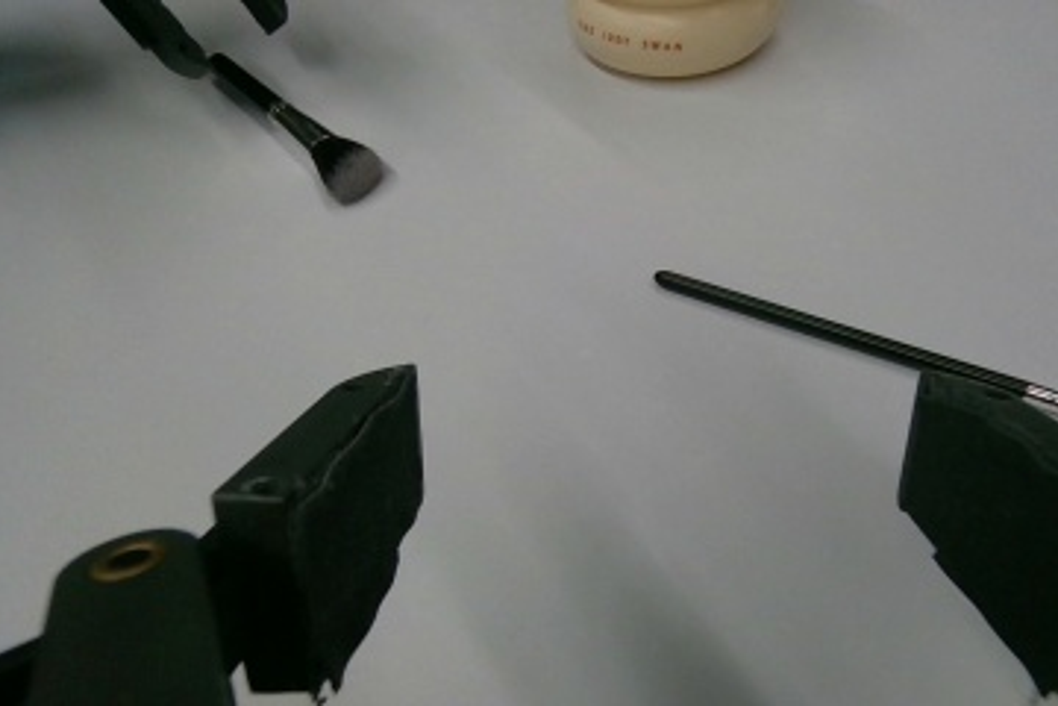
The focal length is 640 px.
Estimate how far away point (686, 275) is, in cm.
22.2
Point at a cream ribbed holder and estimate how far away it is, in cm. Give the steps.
Location: (653, 36)
Endpoints: (577, 38), (768, 38)
Apparent size = 768 - 577 = 191 px
Physical size ≈ 8.7 cm
Distance = focal length · physical size / apparent size = 640 · 8.7 / 191 = 29.2 cm
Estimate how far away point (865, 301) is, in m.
0.208
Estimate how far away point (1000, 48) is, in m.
0.293
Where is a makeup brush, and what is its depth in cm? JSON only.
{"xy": [345, 160], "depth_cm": 26.0}
